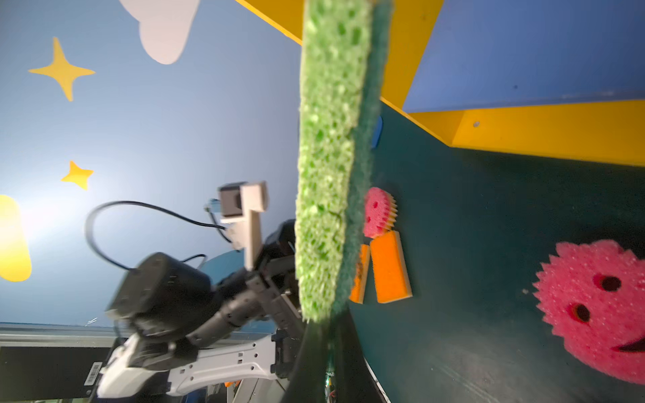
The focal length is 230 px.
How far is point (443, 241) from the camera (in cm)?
38.0
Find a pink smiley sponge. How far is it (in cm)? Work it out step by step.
Pixel: (379, 200)
Opposite edges: (379, 235), (382, 190)
Apparent size = √((382 − 379)² + (235 − 190)²) = 45 px
Real size ≈ 9.2 cm
Depth = focal length × real size / apparent size = 230 × 9.2 / 45 = 47.0 cm
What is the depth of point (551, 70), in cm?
19.6
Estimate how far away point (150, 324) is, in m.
0.195
